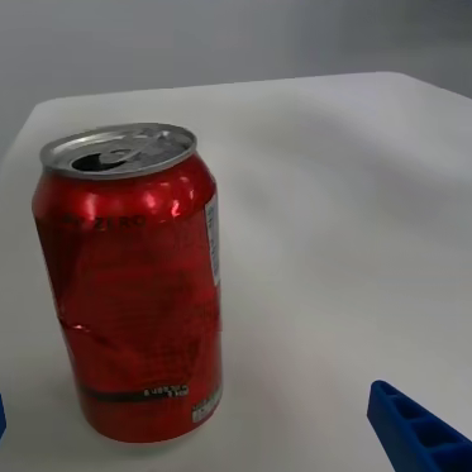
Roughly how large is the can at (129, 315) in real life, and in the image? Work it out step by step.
Real span ~ 12.5 cm
Opposite edges: (121, 126), (135, 440)
Span in pixels = sqrt((135 - 121)**2 + (440 - 126)**2) = 314 px
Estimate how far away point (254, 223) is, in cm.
39.2
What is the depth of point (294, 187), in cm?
45.4
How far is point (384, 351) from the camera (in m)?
0.26
